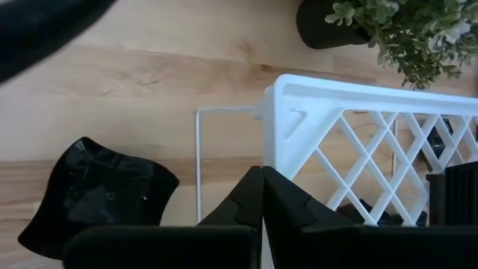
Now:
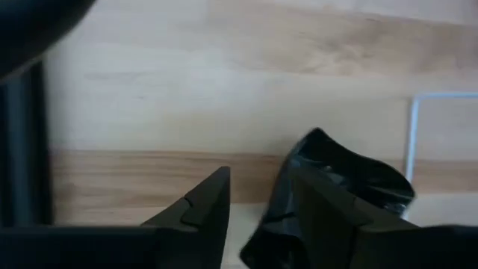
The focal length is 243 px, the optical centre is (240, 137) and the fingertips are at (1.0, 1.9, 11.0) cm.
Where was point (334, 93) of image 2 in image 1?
[127, 110]
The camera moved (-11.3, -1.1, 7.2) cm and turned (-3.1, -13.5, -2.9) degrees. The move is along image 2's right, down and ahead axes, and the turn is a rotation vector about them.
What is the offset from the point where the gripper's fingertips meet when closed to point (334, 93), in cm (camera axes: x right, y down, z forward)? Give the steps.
Same point in image 1: (127, 110)
Lens distortion: small
Without the rotation = (127, 110) rotated by (3.1, 13.5, 2.9) degrees = (192, 95)
Shift in x = 192 - 334 = -142 px
Pixels from centre = 192 - 240 = -48 px
Depth = (focal length * move right - pixels from centre * move ahead) / shift = (243 * (-11.3) - (-48) * 7.2) / (-142) = (-2745.9 - (-345.6)) / (-142) = -2400.3 / (-142) = 16.9 cm
Right of the camera = (x - centre x) * depth / focal length = (334 - 240) * 16.9 / 243 = 6.5 cm
Down from the camera = (y - centre y) * depth / focal length = (93 - 137) * 16.9 / 243 = -3.1 cm
Offset = (right, down, depth) - fingertips = (6.5, -3.1, 16.9) - (1.0, 1.9, 11.0) = (5.5, -5.0, 5.9) cm
If I closed now, would that point be between the fingertips? no
